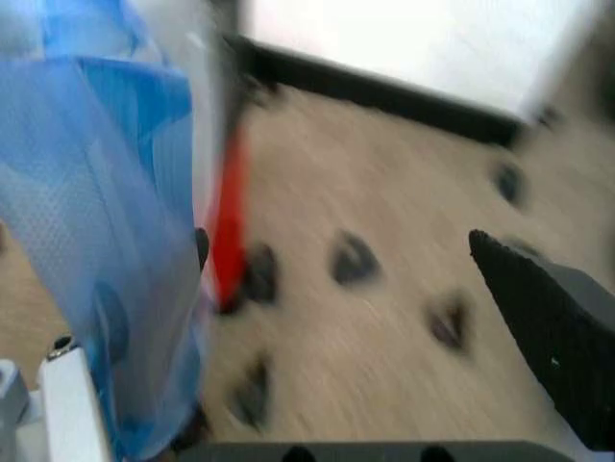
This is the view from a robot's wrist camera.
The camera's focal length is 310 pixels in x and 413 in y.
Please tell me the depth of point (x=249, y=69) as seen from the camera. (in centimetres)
55.4 centimetres
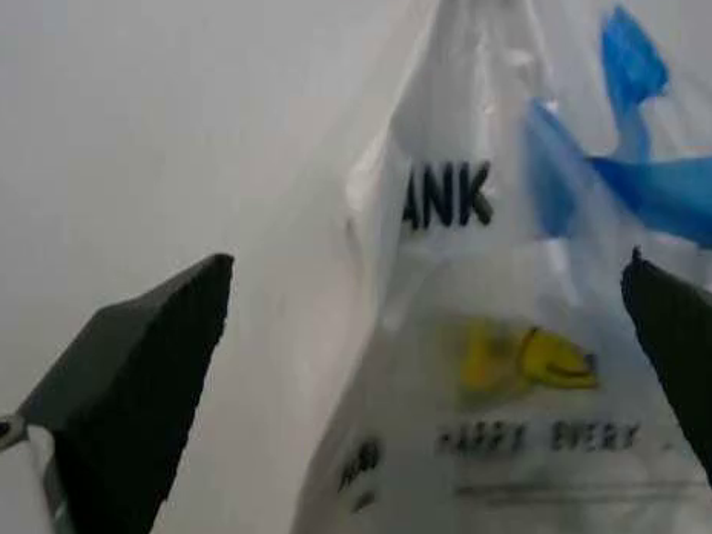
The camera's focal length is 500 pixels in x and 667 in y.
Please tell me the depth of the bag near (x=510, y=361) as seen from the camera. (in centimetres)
34.5 centimetres
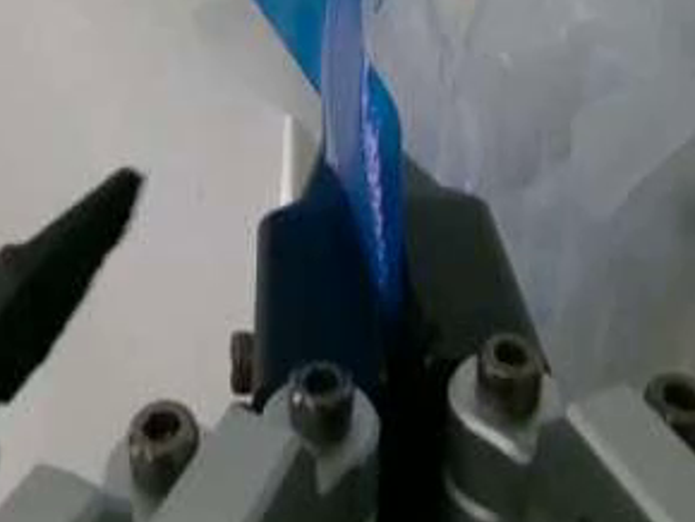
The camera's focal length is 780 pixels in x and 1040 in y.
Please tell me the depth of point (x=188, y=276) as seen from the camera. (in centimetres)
43.2 centimetres
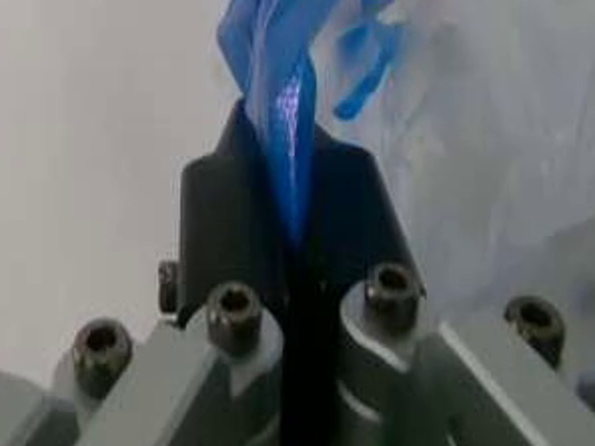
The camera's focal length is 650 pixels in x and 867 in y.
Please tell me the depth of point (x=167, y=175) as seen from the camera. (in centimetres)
51.8 centimetres
